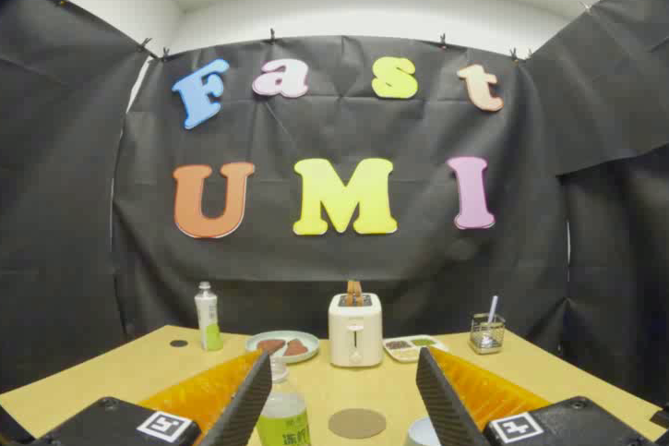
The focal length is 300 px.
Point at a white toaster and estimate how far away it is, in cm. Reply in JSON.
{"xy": [355, 328], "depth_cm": 63.9}
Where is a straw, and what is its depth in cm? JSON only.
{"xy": [493, 309], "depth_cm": 74.1}
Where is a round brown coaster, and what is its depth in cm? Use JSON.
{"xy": [357, 422], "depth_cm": 39.6}
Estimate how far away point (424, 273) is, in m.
0.99
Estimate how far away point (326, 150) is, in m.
1.03
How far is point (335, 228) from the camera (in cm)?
100.2
